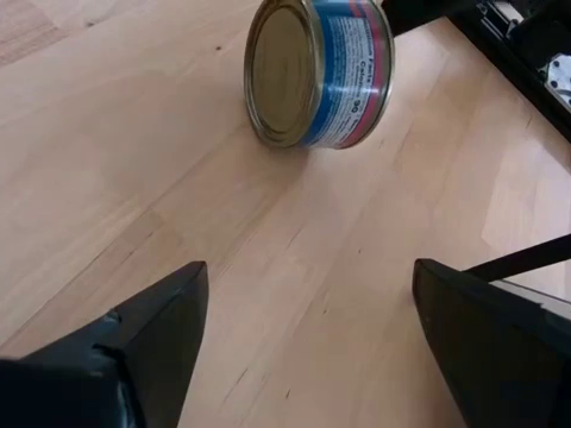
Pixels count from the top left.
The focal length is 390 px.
Operator: Guess how far the spot at x=5, y=225 is from the lens. Round it.
Robot: That's 6 inches.
Operator: Which of the spot at x=434, y=344 and the spot at x=532, y=310 is at the greater distance from the camera?
Robot: The spot at x=434, y=344 is more distant.
Operator: What depth would a depth sensor at the camera report for the spot at x=514, y=203? Round it.
Robot: The depth is 14 inches.
Operator: camera to the spot at x=409, y=152 longer than camera to the spot at x=168, y=195?
Robot: yes
Operator: Tell me the distance from the viewpoint to the spot at x=130, y=58. Round it.
Robot: Estimated at 8 inches.
Operator: Q: distance between the spot at x=5, y=225 and the spot at x=409, y=152? Round it.
Robot: About 10 inches apart.
